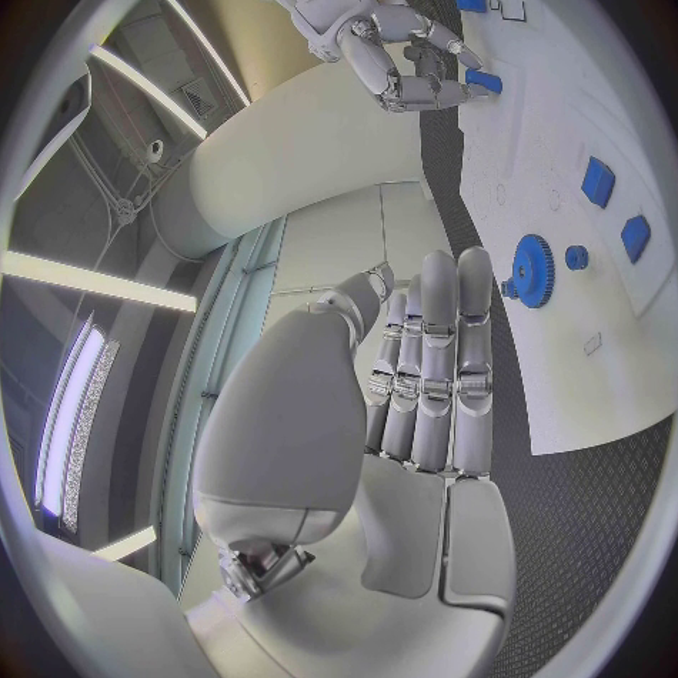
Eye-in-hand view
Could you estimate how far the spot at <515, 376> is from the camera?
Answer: 0.187m
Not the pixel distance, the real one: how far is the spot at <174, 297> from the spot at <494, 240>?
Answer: 1.614m
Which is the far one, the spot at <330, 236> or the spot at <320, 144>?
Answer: the spot at <330, 236>
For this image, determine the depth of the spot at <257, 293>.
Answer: 1.733m
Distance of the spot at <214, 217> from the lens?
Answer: 1.291m
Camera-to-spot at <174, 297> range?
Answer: 1.049m
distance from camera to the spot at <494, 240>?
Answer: 0.215m
